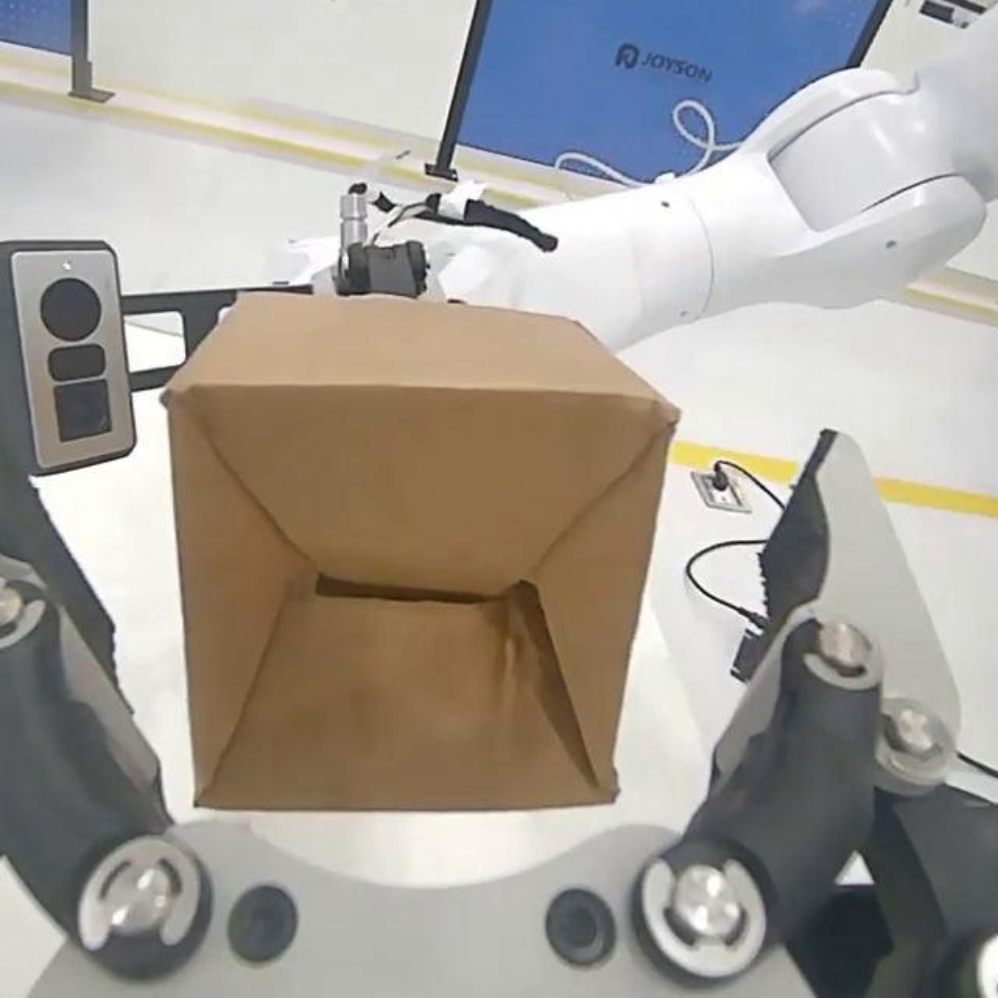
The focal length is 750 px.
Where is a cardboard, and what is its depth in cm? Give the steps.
Location: (414, 499)
Opposite edges: (179, 550), (648, 555)
Size in the image = √((648 - 179)² + (555 - 550)²) = 469 px
Actual size ≈ 7.3 cm
Depth = focal length × actual size / size in the image = 750 × 7.3 / 469 = 11.7 cm
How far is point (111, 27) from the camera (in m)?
2.69
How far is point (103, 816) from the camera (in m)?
0.07
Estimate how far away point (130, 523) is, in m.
0.47
